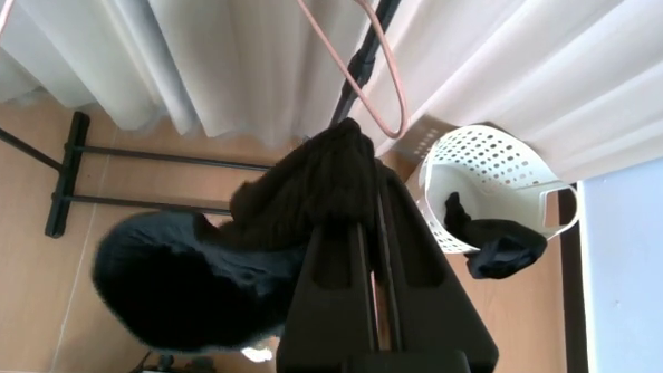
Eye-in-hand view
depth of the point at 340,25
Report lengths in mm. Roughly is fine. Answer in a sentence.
The camera is separated from the point at 340,25 by 694 millimeters.
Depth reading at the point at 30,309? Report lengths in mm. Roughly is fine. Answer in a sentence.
The point at 30,309 sits 1058 millimeters from the camera.
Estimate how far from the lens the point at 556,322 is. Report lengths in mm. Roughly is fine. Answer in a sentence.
Relative to the camera, the point at 556,322 sits at a depth of 1331 millimeters.
